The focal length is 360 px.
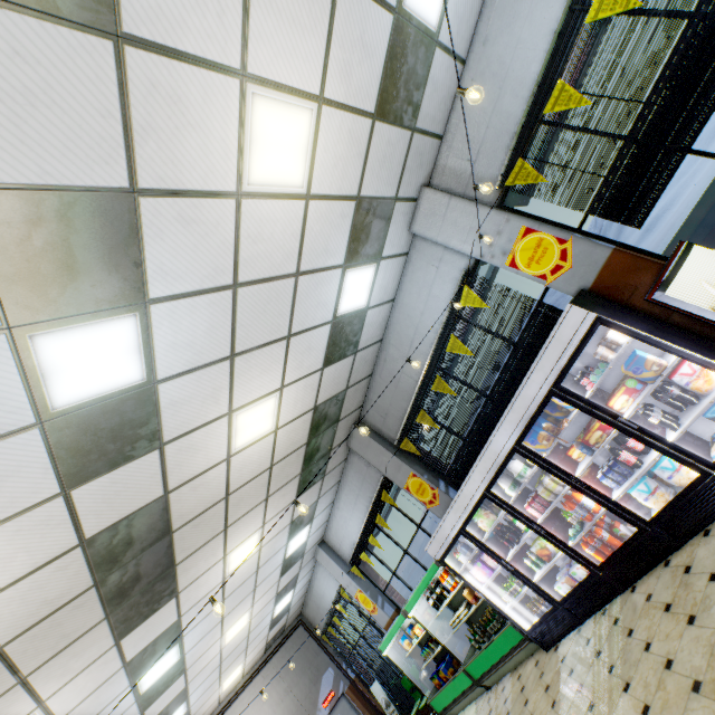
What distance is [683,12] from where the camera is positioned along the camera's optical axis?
3.51 meters

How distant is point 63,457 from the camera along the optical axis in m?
3.18

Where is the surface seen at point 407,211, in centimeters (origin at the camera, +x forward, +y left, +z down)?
(559, -78, -228)

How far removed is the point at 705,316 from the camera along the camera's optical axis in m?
3.51

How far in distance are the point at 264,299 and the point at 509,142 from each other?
3937mm

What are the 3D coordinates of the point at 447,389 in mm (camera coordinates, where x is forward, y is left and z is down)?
(6359, -1600, 566)

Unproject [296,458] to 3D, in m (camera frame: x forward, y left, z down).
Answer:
(6.86, 1.17, 1.94)

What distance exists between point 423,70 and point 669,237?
19006 millimetres

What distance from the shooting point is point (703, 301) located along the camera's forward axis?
11.5 feet

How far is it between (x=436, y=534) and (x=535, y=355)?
11.7 ft

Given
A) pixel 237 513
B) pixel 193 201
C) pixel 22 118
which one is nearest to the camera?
pixel 22 118

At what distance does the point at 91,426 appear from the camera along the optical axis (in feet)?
10.6

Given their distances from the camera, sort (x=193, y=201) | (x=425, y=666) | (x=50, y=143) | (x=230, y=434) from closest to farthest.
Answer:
(x=50, y=143)
(x=193, y=201)
(x=230, y=434)
(x=425, y=666)

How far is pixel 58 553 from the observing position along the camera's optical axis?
366 cm

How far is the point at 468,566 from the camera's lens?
6574 mm

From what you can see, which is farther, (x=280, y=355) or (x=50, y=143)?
(x=280, y=355)

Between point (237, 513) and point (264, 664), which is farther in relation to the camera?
point (264, 664)

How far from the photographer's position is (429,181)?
5.66 meters

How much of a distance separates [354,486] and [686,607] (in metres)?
6.76

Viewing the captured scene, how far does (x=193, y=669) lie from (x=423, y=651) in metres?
5.31

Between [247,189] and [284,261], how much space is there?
94 centimetres

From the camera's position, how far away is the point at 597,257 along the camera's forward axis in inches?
175

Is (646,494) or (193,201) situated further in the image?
(646,494)
